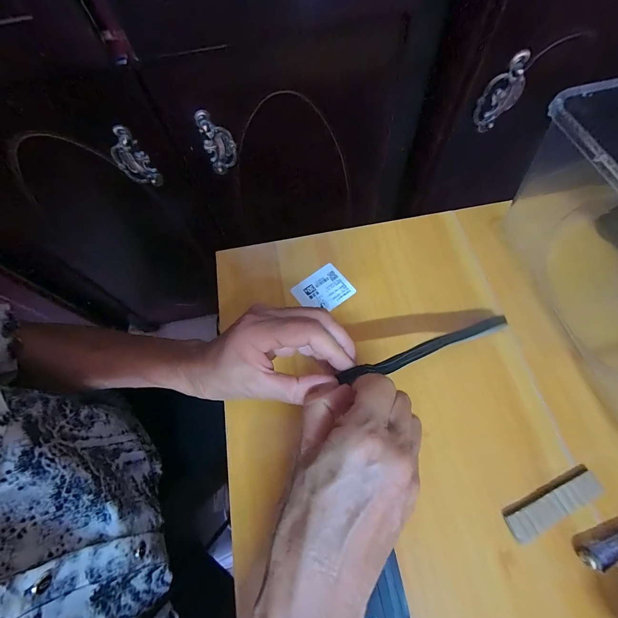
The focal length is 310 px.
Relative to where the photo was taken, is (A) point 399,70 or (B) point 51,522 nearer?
(B) point 51,522

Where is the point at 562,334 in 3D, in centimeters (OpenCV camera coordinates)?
(26.5, 2.7, 32.2)

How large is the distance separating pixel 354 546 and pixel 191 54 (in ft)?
1.468

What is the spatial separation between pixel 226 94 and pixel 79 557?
0.467 m

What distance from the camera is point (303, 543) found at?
14.6cm

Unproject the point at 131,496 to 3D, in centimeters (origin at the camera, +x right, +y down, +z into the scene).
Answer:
(-15.5, 16.4, 26.9)

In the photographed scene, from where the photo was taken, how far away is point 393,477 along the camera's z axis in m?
0.153

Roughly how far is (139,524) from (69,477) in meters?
0.084

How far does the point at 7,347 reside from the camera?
10.21 inches

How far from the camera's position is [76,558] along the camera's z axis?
212 mm

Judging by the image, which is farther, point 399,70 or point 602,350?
point 399,70

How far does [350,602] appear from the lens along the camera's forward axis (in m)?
0.144

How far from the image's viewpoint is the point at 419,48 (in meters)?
0.372

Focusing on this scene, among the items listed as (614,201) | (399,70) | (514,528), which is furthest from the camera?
(399,70)

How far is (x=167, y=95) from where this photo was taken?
0.363m

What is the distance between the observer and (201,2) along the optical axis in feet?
0.921

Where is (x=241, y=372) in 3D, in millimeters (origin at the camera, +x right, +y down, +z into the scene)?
(-48, 45, 216)

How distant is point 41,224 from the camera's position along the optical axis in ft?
1.559

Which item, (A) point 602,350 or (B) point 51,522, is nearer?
(B) point 51,522

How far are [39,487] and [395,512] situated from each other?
0.227 metres

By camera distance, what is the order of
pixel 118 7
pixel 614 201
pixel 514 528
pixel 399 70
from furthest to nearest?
pixel 399 70 → pixel 614 201 → pixel 118 7 → pixel 514 528

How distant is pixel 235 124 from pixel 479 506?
0.504 meters
